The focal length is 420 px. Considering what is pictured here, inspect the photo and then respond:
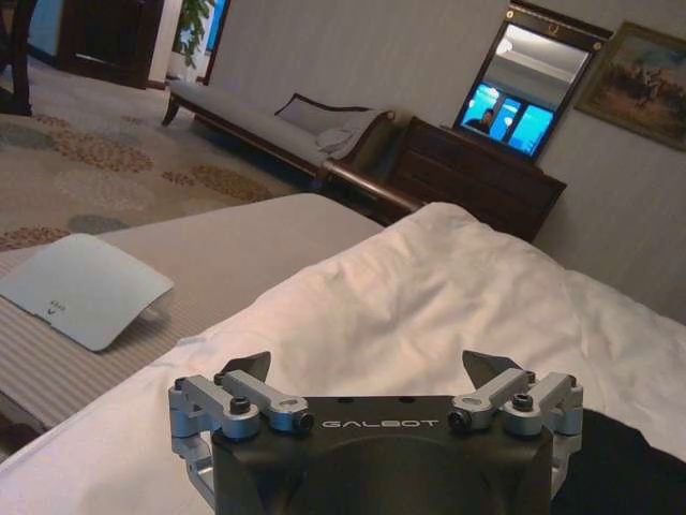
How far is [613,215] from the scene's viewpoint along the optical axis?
3.16 metres

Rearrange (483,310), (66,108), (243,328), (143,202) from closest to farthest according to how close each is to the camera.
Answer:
(243,328) < (483,310) < (143,202) < (66,108)

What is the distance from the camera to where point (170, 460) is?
0.26 m

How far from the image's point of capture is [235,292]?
32.89 inches

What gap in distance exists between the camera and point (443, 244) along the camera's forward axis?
1105 mm

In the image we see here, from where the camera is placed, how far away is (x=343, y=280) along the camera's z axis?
24.12 inches

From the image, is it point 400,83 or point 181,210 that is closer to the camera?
point 181,210

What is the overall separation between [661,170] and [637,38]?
921 mm

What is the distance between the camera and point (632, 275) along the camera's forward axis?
3.21m

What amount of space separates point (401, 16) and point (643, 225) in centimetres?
245.0

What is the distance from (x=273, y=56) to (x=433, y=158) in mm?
1818

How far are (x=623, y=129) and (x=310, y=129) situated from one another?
2406 millimetres

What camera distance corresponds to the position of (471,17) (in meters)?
3.18

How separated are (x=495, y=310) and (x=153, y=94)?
14.587 feet

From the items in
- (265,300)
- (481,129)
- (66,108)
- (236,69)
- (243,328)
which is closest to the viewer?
(243,328)

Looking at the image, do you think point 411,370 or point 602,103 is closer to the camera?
point 411,370

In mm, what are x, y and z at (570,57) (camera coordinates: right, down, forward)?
(1617, -1463, 2999)

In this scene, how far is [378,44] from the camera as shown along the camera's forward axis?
3.45 metres

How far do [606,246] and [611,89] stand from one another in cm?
113.6

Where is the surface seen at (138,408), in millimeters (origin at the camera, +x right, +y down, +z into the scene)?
(-142, 101, 289)

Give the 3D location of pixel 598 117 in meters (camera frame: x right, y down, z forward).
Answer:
(1.843, -1.050, 3.045)

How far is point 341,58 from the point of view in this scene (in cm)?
357.5

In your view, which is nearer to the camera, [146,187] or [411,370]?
[411,370]
